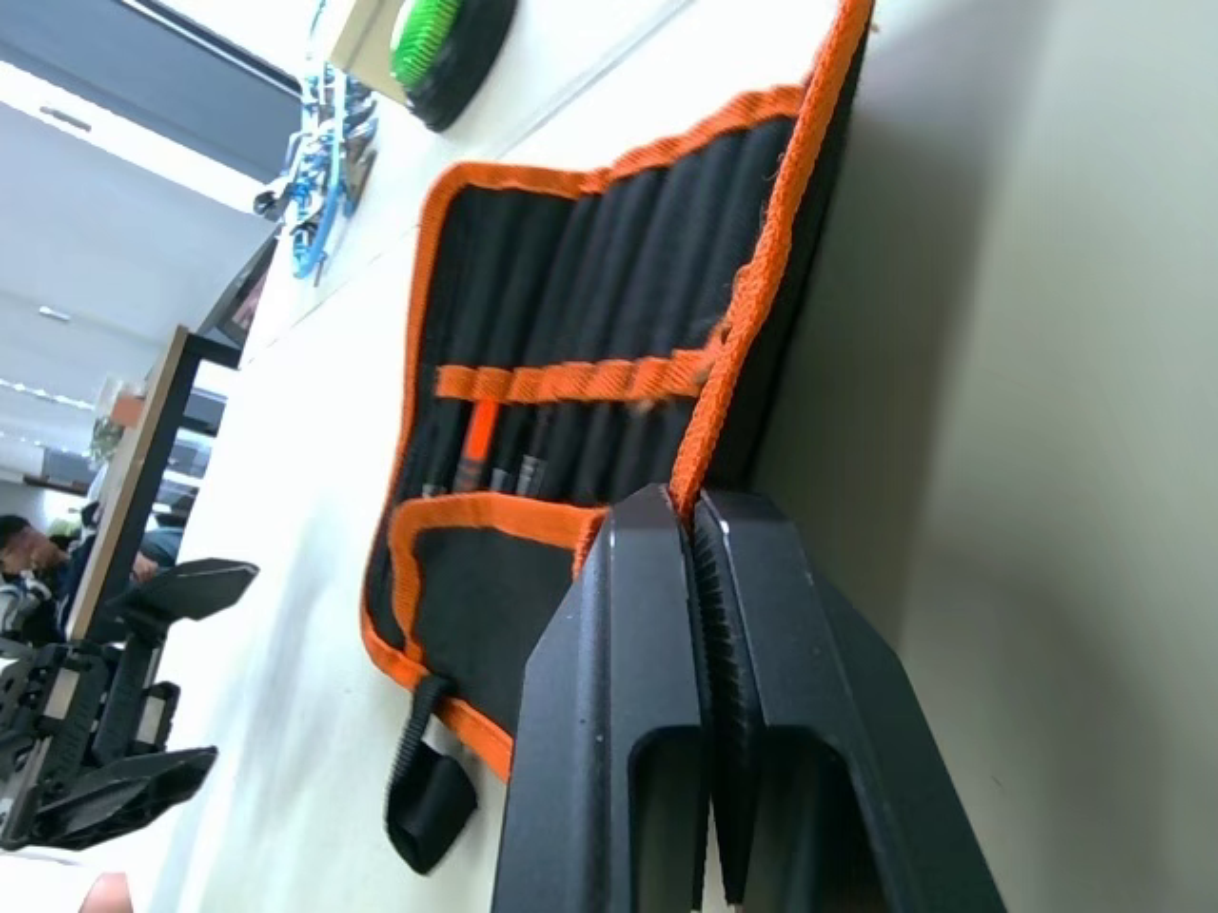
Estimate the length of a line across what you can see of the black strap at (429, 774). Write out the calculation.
Physical size ~ 2.1 cm
Opposite edges: (395, 765), (472, 786)
Apparent size = sqrt((472 - 395)**2 + (786 - 765)**2) = 80 px
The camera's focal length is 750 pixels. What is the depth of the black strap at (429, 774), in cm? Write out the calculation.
Distance = focal length * physical size / apparent size = 750 * 2.1 / 80 = 19.7 cm
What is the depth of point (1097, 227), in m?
0.102
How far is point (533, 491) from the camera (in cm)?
18.6
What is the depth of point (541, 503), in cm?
17.8
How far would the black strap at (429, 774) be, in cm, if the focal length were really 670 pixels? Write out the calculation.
Distance = focal length * physical size / apparent size = 670 * 2.1 / 80 = 17.6 cm
